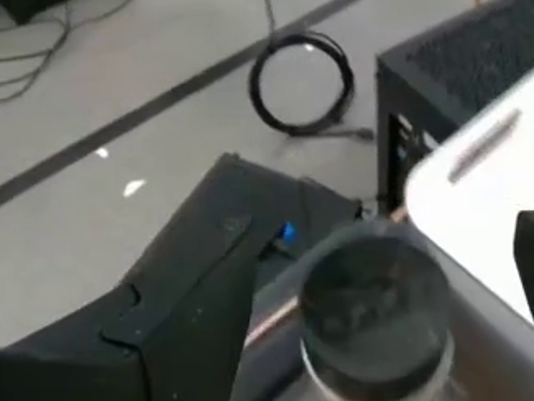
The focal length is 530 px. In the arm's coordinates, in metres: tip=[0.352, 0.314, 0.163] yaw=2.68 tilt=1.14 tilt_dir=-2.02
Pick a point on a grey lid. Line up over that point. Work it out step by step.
Grey lid: pixel (370, 308)
Going straight down, the gripper lands at: (379, 331)
Offset right in the picture ≈ -0.002 m
Offset up in the picture ≈ 0.007 m
Picture right, in the arm's axes = (cos(yaw), sin(yaw)) = (cos(2.68), sin(2.68)) = (-0.895, 0.445)
Picture up, in the arm's axes = (-sin(yaw), cos(yaw)) = (-0.445, -0.895)
Move = offset right × picture right + offset up × picture up = -0.002 × (-0.895, 0.445) + 0.007 × (-0.445, -0.895) = (-0.001, -0.007) m
Target = tip + move = (0.352, 0.314) + (-0.001, -0.007) = (0.351, 0.307) m
Length of the move = √((-0.001)² + (-0.007)²) = 0.007 m
Lined up before moving (within 0.02 m)? 0.007 < 0.02, so yes
